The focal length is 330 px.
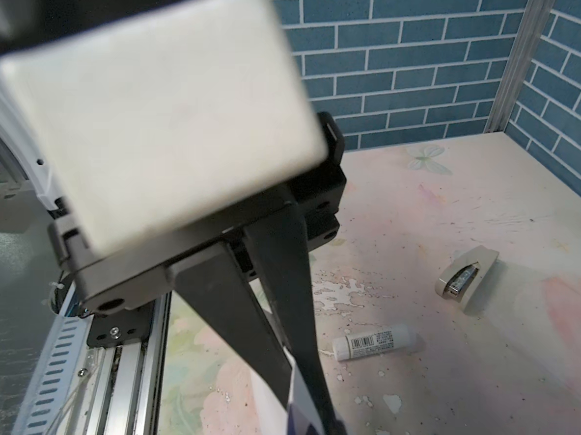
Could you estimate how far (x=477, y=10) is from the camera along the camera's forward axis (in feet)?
2.118

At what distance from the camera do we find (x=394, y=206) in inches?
22.69

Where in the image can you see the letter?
(273, 424)

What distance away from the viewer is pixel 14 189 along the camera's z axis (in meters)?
0.679

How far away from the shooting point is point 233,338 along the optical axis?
0.345 ft

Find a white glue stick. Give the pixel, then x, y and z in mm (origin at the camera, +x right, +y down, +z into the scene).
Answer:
(377, 341), at (102, 137, 369)

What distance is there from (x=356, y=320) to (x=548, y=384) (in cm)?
22.6

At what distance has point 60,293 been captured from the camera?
489 mm

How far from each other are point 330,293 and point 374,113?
17.57 inches

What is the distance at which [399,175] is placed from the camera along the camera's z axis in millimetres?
643

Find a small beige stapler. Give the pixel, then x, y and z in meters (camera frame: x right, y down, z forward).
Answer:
(467, 276), at (0.241, 0.076, 0.425)

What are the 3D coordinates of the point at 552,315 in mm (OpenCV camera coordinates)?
(346, 121, 399)

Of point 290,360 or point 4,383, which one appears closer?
point 290,360

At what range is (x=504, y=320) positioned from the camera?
398 millimetres

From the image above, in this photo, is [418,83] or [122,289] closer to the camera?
[122,289]

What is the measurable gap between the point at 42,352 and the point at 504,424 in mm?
539

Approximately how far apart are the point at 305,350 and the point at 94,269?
6.9cm

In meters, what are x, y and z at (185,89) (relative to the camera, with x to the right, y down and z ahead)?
(-0.014, -0.017, 0.050)

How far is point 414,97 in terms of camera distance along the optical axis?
0.731 metres

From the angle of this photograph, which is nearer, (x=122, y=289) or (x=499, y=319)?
(x=122, y=289)
